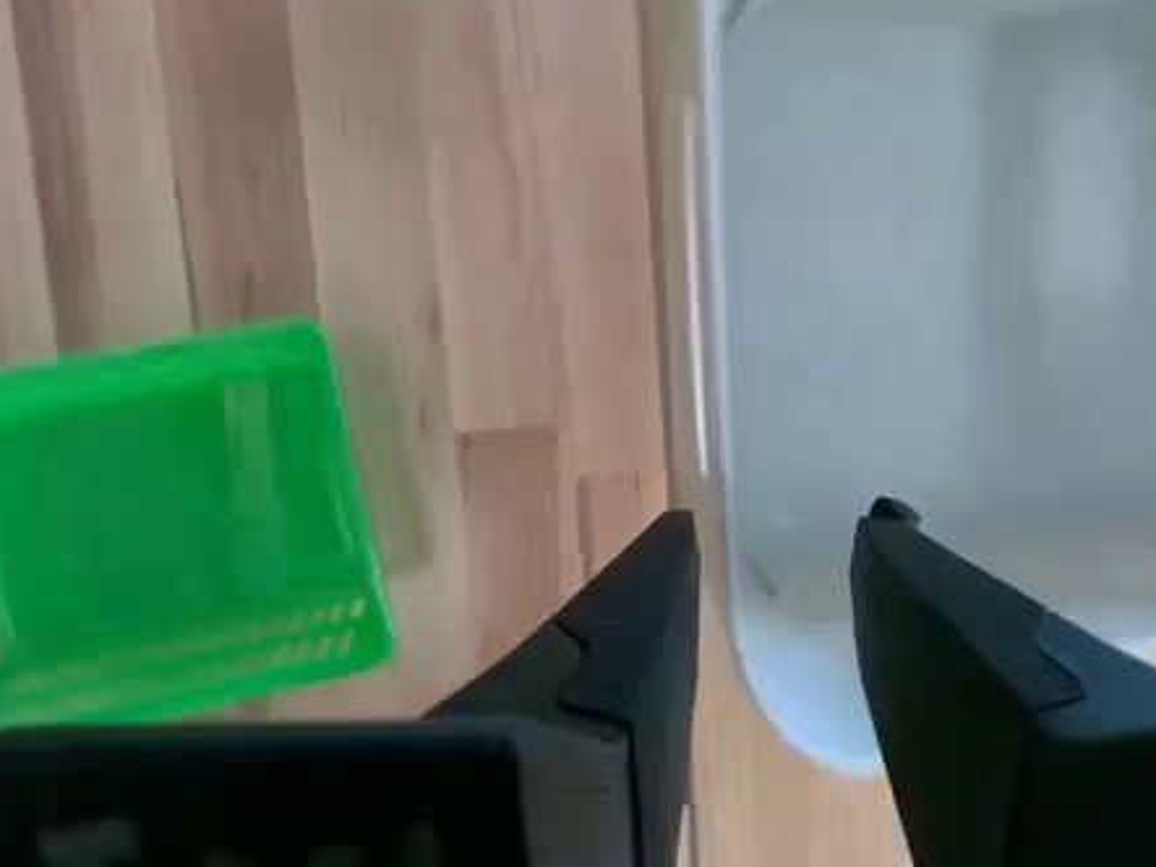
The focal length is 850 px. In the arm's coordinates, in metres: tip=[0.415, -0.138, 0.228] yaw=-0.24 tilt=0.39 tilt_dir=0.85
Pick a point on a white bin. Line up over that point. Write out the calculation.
White bin: at (1110, 278)
Where the gripper would land: (615, 437)
Error right in the image ≈ 0.110 m
Error up in the image ≈ 0.047 m
Image right, in the arm's axes = (cos(yaw), sin(yaw)) = (cos(-0.24), sin(-0.24)) = (0.971, -0.238)
Image up, in the arm's axes = (-sin(yaw), cos(yaw)) = (0.238, 0.971)
Move = error right · image right + error up · image up = 0.110 · (0.971, -0.238) + 0.047 · (0.238, 0.971) = (0.118, 0.019) m
Target = tip + move = (0.415, -0.138) + (0.118, 0.019) = (0.533, -0.119) m
Length of the move = √(0.118² + 0.019²) = 0.120 m
Lined up before the move (within 0.02 m)? 0.120 ≥ 0.02, so no
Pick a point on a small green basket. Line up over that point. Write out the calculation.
Small green basket: at (113, 562)
Where the gripper would land: (615, 437)
Error right in the image ≈ -0.182 m
Error up in the image ≈ -0.043 m
Image right, in the arm's axes = (cos(yaw), sin(yaw)) = (cos(-0.24), sin(-0.24)) = (0.971, -0.238)
Image up, in the arm's axes = (-sin(yaw), cos(yaw)) = (0.238, 0.971)
Move = error right · image right + error up · image up = -0.182 · (0.971, -0.238) + (-0.043) · (0.238, 0.971) = (-0.187, 0.002) m
Target = tip + move = (0.415, -0.138) + (-0.187, 0.002) = (0.228, -0.136) m
Length of the move = √((-0.187)² + 0.002²) = 0.187 m
Lined up before the move (within 0.02 m)? 0.187 ≥ 0.02, so no
